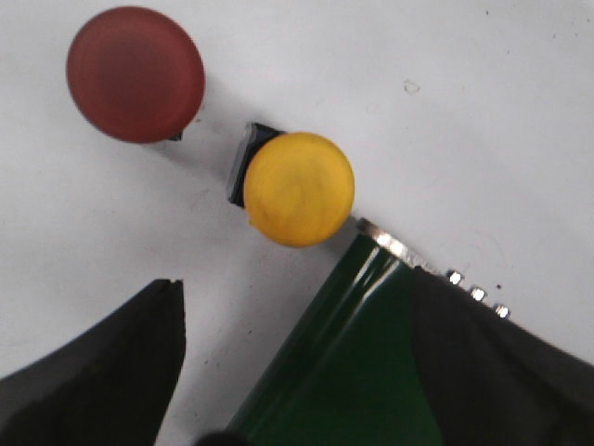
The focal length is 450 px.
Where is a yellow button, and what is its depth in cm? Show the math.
Position in the image: (300, 178)
Edge pixels: (299, 133), (299, 246)
Size in the image = 246 - 133 = 113 px
True size ≈ 3.8 cm
Distance = focal length * true size / size in the image = 450 * 3.8 / 113 = 15.1 cm
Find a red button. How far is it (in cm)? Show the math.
Position in the image: (135, 69)
Edge pixels: (90, 121), (182, 29)
Size in the image = sqrt((182 - 90)^2 + (121 - 29)^2) = 130 px
True size ≈ 3.8 cm
Distance = focal length * true size / size in the image = 450 * 3.8 / 130 = 13.2 cm
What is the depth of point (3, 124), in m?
0.19
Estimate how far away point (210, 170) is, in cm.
21.8
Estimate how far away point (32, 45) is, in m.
0.19
